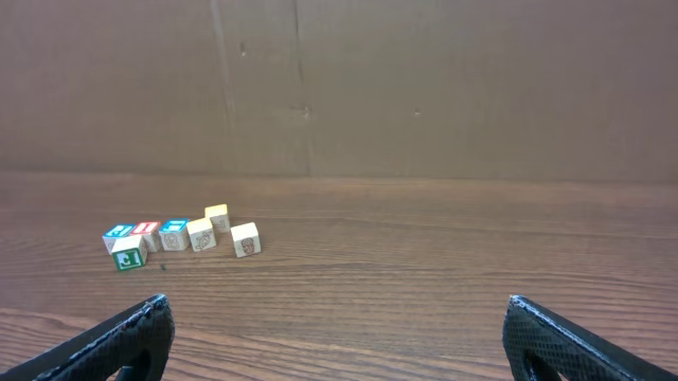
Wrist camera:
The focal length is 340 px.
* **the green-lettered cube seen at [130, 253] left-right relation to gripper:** left
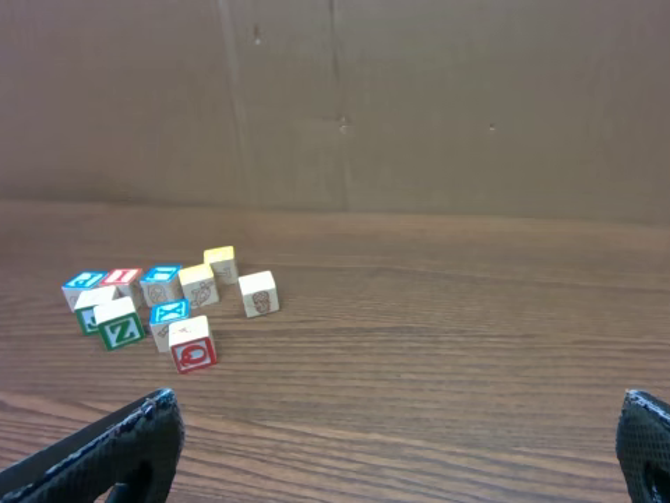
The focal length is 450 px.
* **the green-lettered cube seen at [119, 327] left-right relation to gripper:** left
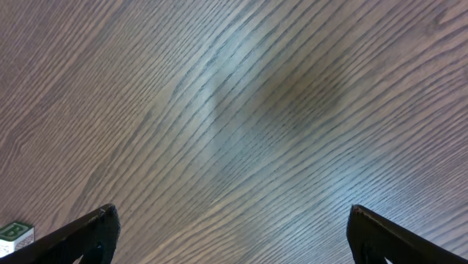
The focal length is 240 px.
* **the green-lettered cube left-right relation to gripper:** left
